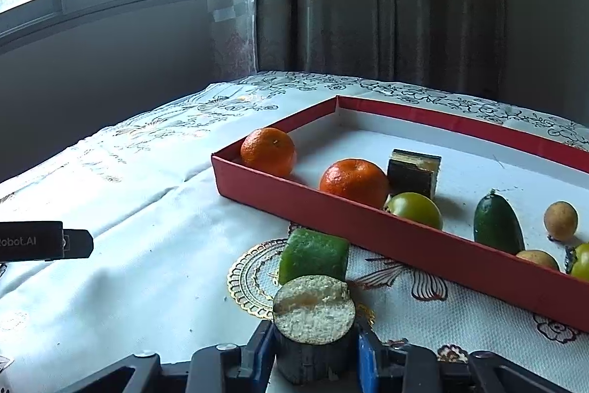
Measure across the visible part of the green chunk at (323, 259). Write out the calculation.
Actual span: about 3.4 cm
Endpoints: (281, 254), (347, 263)
Apparent span = sqrt((347 - 281)^2 + (263 - 254)^2) = 67 px
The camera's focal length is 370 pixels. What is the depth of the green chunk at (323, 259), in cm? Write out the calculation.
Distance = focal length * actual span / apparent span = 370 * 3.4 / 67 = 18.8 cm
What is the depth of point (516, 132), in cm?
29.6
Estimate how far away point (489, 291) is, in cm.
18.4
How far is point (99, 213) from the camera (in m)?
0.281
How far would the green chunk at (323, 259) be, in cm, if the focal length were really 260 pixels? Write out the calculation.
Distance = focal length * actual span / apparent span = 260 * 3.4 / 67 = 13.2 cm
